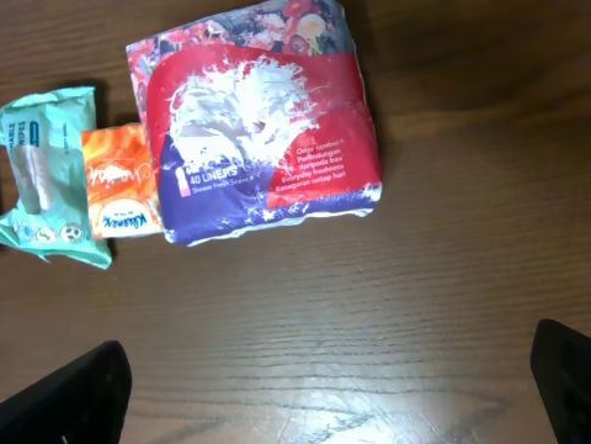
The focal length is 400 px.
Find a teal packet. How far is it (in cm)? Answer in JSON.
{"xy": [40, 123], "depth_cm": 26.2}
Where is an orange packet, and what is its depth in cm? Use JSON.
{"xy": [118, 167], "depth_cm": 25.7}
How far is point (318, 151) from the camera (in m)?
0.213
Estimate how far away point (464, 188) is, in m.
0.257
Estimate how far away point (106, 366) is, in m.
0.088
